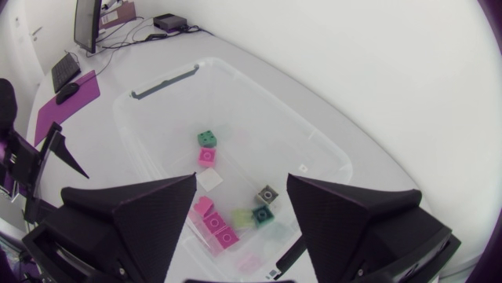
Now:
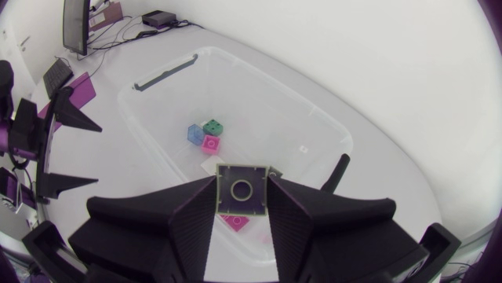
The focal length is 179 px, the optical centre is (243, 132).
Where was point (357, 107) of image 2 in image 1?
[363, 126]
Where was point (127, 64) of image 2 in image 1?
[134, 66]
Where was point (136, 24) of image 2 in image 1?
[147, 26]
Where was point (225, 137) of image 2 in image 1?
[222, 149]
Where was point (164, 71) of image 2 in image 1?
[164, 80]
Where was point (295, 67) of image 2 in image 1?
[302, 81]
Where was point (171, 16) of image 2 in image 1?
[181, 21]
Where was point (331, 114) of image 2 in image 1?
[335, 132]
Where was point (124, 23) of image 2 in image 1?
[136, 23]
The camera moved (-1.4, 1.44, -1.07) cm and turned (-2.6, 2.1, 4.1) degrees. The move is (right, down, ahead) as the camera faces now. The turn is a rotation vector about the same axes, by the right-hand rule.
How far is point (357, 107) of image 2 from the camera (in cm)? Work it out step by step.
Same point in image 1: (363, 126)
Lens distortion: too large to triangulate
Estimated depth ~ 50.0 cm
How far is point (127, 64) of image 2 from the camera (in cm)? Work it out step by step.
Same point in image 1: (134, 66)
Lens distortion: too large to triangulate
Estimated depth ~ 53.6 cm
